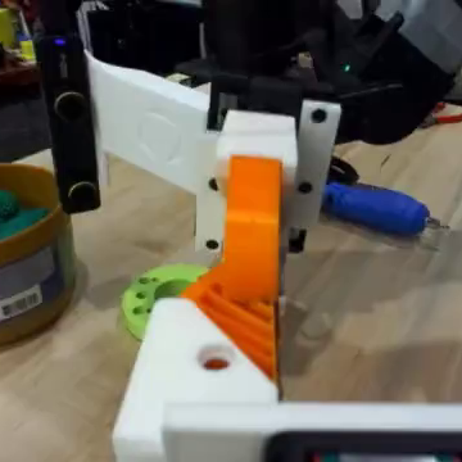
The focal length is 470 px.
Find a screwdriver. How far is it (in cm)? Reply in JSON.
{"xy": [376, 207], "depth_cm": 50.4}
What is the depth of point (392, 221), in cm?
49.8
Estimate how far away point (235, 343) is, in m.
0.108
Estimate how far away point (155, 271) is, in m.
0.416
